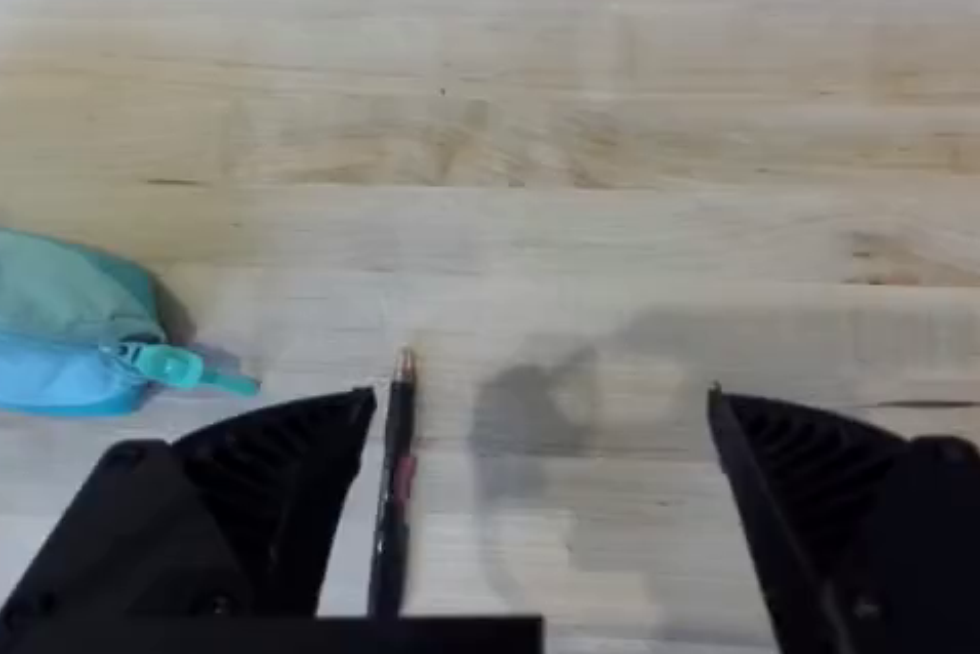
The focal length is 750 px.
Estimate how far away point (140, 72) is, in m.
0.410
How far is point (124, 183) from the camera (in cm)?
40.7
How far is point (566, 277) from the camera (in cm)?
38.7
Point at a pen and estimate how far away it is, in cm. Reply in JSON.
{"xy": [398, 429], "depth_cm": 38.2}
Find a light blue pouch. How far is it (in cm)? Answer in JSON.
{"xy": [13, 316], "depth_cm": 32.1}
